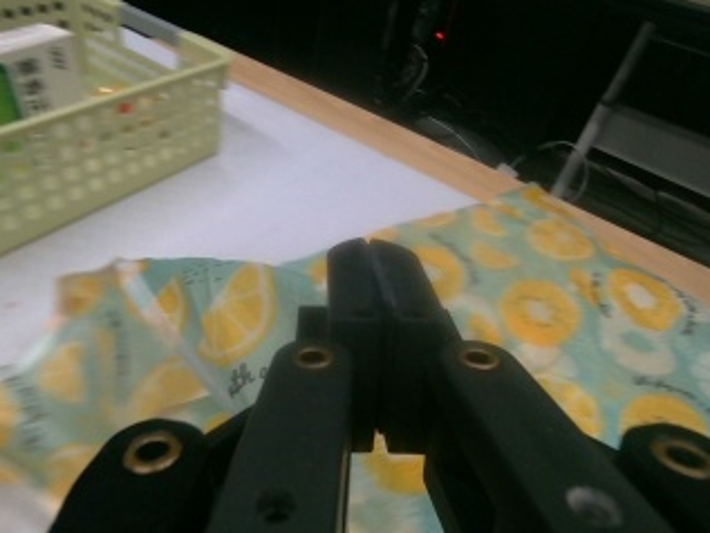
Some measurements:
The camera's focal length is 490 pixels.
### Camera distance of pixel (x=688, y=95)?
Close to 135.2 cm.

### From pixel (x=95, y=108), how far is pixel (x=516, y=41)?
My estimate is 162.8 cm.

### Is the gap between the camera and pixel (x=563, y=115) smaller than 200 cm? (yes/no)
Yes

